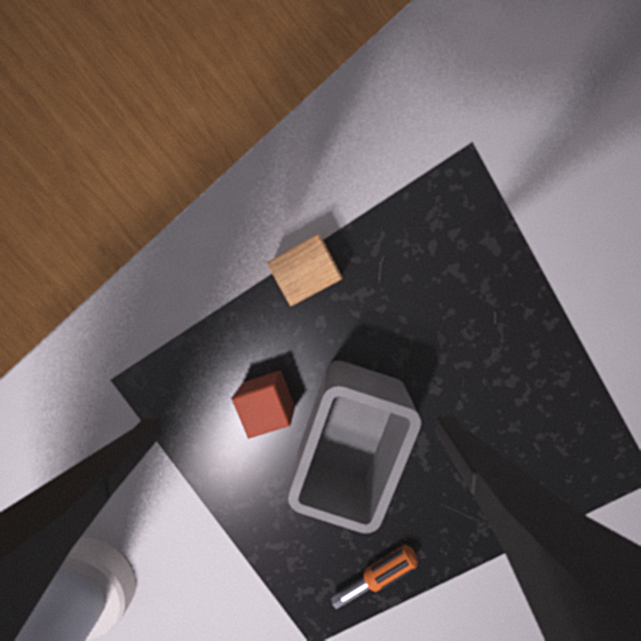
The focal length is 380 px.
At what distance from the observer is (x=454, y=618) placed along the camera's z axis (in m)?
0.337

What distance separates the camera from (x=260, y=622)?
13.68 inches

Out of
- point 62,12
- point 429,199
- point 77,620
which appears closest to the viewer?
point 429,199

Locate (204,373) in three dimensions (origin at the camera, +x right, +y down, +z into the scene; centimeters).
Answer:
(-9.3, 4.3, 30.4)

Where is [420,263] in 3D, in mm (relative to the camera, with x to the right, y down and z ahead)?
(74, -42, 280)

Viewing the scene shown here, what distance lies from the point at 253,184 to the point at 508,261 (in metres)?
0.195

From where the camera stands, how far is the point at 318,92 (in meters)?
0.262

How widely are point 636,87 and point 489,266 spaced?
147 mm

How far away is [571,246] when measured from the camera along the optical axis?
274mm

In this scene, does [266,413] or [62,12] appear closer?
[266,413]

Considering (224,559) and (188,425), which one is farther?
(224,559)

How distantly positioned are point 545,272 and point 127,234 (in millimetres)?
1263

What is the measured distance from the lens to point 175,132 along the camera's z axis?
116.6 cm

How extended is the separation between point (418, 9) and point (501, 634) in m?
0.503

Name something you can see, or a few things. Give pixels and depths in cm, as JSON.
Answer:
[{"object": "cube", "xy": [263, 404], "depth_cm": 27.1}, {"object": "block", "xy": [305, 269], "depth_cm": 25.8}, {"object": "screwdriver", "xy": [379, 575], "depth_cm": 31.3}, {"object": "bin", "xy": [354, 448], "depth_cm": 30.7}]

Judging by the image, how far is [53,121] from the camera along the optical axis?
1.177m

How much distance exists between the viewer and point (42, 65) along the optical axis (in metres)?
1.148

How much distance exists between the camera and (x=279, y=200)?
0.277m
